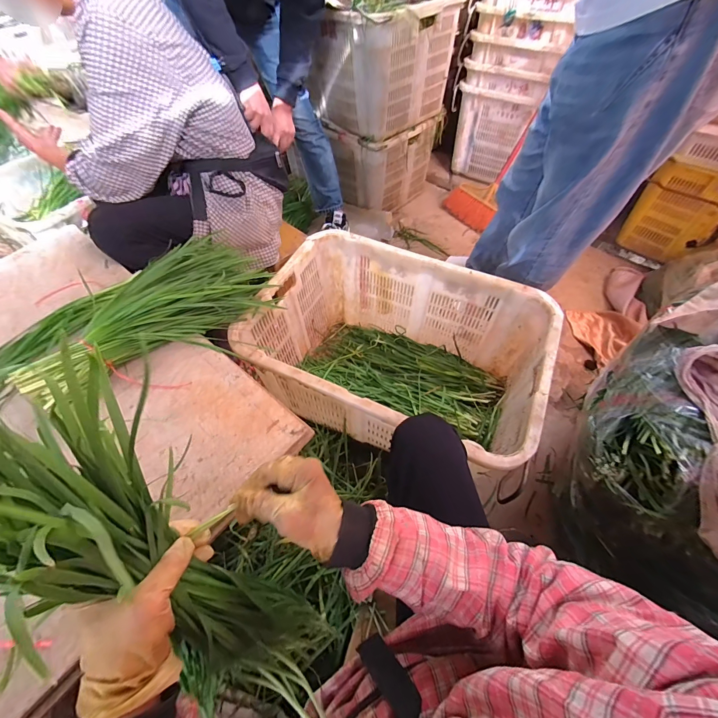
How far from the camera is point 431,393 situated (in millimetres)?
893

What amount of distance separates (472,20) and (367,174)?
2.202 ft

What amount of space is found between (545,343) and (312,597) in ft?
2.22

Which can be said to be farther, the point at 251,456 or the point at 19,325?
the point at 19,325

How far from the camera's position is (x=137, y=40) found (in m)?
0.67

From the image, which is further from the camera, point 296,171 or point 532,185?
point 296,171

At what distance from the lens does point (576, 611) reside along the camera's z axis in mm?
271

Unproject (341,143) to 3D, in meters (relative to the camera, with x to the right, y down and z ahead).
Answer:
(-0.068, -0.850, 1.319)

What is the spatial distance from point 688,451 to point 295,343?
865 mm

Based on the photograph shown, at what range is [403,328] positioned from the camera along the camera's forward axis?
42.85 inches

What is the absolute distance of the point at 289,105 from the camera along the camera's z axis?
1.04 metres

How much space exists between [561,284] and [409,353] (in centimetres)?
81.4

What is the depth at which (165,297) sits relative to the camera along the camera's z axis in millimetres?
639

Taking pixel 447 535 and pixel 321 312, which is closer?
pixel 447 535

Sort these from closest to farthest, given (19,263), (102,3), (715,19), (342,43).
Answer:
1. (715,19)
2. (102,3)
3. (19,263)
4. (342,43)

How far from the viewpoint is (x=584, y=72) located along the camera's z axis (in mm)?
543

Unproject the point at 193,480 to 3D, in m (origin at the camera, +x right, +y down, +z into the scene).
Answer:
(-0.259, 0.190, 0.523)

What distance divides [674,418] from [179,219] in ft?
3.55

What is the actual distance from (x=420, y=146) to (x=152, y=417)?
56.44 inches

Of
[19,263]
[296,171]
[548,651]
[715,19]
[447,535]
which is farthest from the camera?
[296,171]

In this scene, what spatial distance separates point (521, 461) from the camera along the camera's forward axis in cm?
57.1

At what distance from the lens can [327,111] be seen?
129.6 centimetres

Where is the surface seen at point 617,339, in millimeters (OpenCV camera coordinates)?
(850, -66, 1101)
